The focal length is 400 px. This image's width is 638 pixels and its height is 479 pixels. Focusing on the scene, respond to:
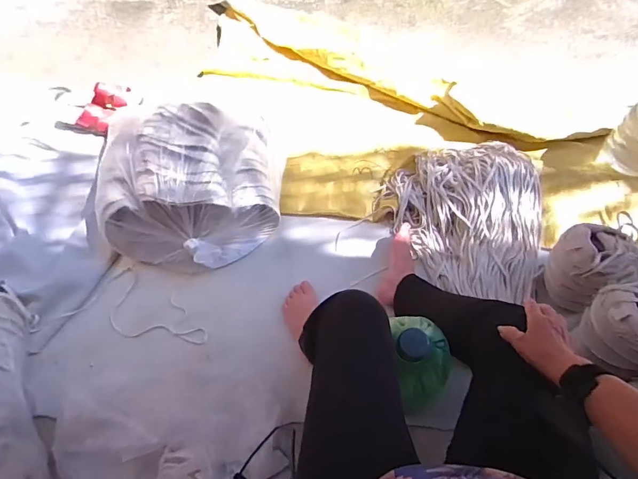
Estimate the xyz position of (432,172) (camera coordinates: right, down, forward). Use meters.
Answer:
(0.309, -0.181, 1.071)

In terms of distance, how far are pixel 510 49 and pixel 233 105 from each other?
3.454 ft

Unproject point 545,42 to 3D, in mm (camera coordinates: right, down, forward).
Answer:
(873, -755, 1484)

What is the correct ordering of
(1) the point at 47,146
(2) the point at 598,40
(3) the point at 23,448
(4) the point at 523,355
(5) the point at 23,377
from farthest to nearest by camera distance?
1. (2) the point at 598,40
2. (1) the point at 47,146
3. (5) the point at 23,377
4. (3) the point at 23,448
5. (4) the point at 523,355

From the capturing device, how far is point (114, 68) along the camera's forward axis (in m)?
1.47

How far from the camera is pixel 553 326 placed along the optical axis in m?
0.54

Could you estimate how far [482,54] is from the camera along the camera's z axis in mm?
1479

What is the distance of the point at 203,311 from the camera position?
40.01 inches

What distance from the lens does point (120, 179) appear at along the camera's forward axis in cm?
99.5

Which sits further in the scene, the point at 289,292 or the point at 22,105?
the point at 22,105

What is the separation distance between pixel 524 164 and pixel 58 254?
1.24 meters

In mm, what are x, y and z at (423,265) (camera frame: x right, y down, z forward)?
(268, 68, 1011)

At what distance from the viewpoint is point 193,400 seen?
2.886 feet

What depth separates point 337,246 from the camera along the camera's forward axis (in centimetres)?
106.8

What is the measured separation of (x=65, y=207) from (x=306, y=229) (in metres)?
0.68

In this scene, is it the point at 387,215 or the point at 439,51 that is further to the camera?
the point at 439,51

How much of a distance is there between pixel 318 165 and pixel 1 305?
83.2cm

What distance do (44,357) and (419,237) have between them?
37.06 inches

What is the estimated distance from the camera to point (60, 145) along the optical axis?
128.6 cm

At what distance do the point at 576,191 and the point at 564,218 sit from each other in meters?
0.10

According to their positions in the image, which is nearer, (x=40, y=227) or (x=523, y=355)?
(x=523, y=355)

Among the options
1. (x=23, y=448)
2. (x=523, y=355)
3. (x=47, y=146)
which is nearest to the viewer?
(x=523, y=355)

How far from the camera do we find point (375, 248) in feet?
3.46
